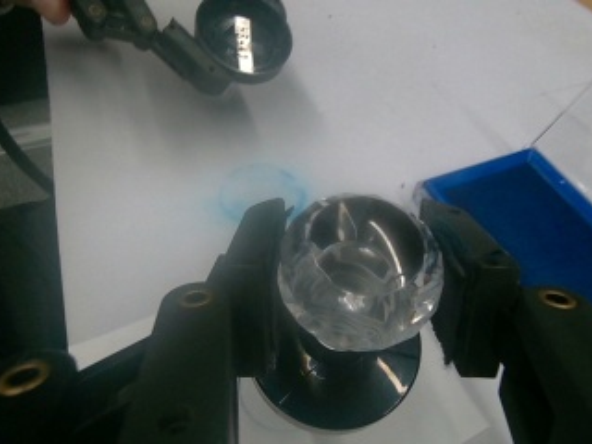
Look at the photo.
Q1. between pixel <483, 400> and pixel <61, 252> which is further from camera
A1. pixel <61, 252>

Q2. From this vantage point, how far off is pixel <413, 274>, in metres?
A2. approx. 0.081 metres

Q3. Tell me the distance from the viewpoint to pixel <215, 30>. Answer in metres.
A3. approx. 0.223 metres

